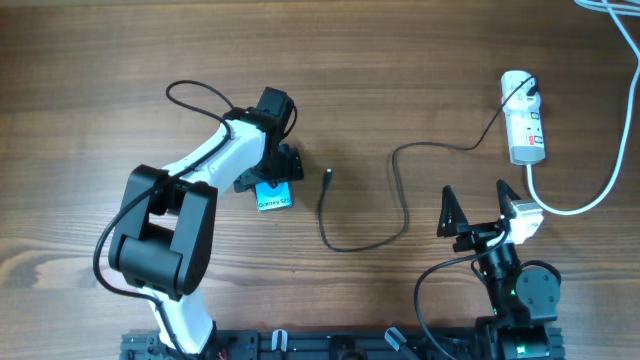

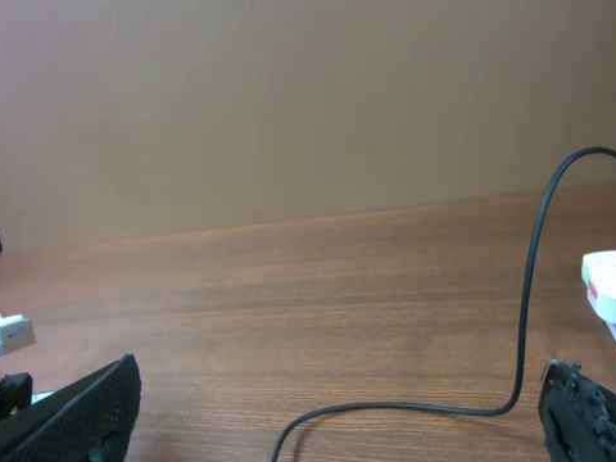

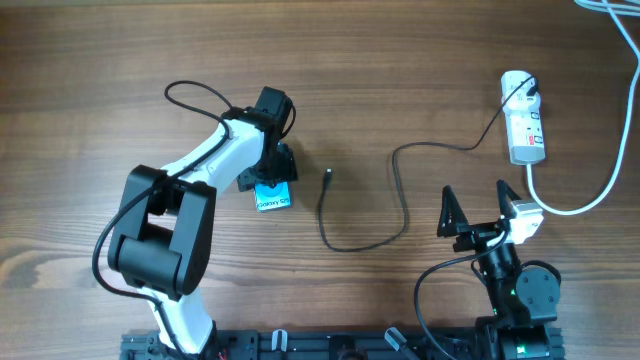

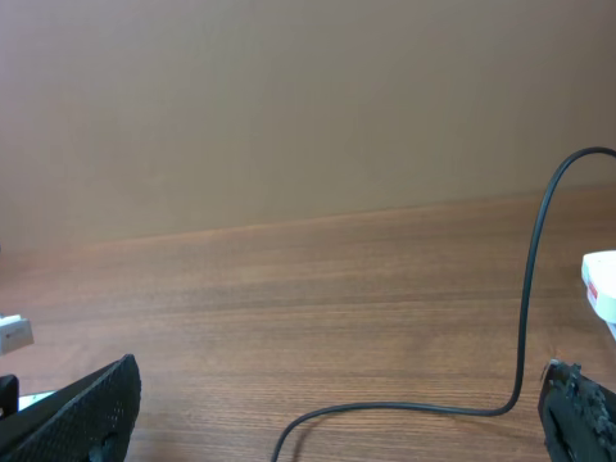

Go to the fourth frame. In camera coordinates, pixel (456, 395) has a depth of 30 centimetres.
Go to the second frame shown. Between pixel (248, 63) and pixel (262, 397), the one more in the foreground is pixel (262, 397).
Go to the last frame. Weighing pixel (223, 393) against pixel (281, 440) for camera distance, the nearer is pixel (281, 440).
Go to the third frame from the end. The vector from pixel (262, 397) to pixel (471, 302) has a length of 21 centimetres.
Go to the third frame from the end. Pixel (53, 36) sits 63 centimetres from the camera.
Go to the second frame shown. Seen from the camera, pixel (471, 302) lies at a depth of 38 centimetres.
